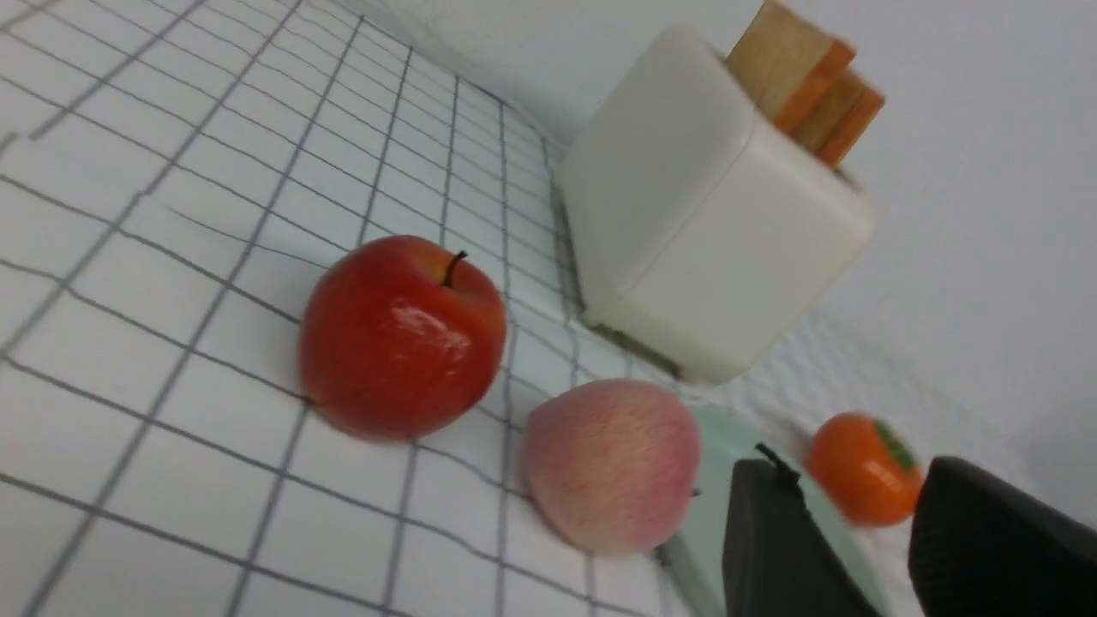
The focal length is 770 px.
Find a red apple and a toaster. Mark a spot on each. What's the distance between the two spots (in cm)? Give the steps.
Red apple: at (402, 338), depth ≈ 26.9 cm
Toaster: at (710, 206), depth ≈ 44.4 cm
Difference in the image plane ≈ 15.9 cm
Depth difference = 44.4 - 26.9 = 17.5 cm
Distance = √(difference in the image plane² + depth difference²) = √(15.9² + 17.5²) = 23.6 cm
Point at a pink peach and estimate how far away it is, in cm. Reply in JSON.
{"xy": [609, 463], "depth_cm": 31.1}
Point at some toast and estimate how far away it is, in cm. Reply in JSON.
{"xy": [784, 60], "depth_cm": 48.7}
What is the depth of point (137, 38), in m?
0.420
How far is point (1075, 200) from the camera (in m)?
0.848
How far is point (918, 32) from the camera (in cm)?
74.2
